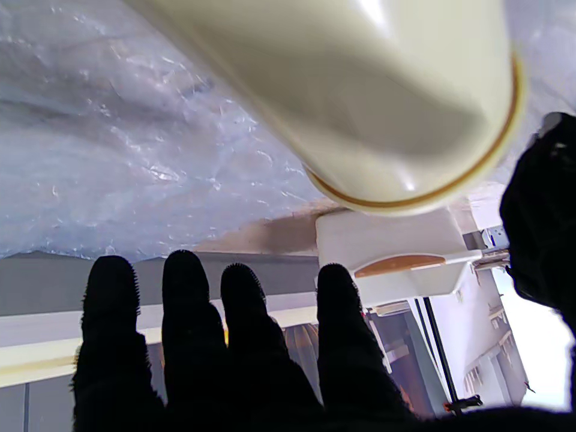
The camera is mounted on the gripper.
(1) By what amount is the spot at (x=41, y=353) deeper than the spot at (x=164, y=137)?
Solution: 13.0 centimeters
